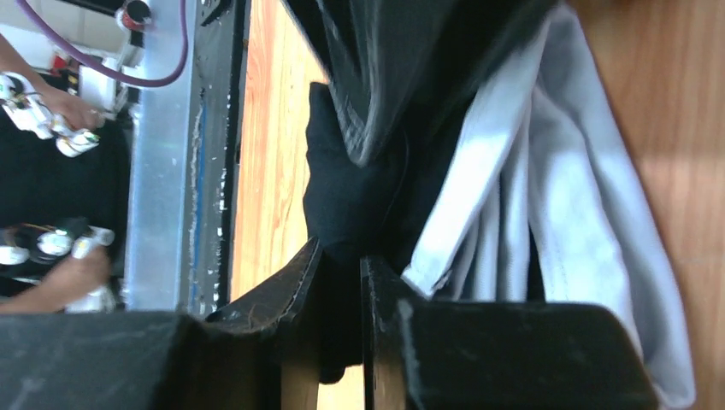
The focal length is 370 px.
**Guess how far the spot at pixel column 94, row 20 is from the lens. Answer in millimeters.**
3324 millimeters

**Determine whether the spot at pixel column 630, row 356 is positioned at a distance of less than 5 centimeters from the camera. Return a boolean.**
True

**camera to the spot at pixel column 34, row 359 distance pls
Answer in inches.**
1.2 inches

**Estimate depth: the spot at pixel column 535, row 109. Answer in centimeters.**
9.6 centimeters

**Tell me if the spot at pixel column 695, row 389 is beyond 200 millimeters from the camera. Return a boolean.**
False

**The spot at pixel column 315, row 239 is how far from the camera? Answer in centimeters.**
13.0 centimeters

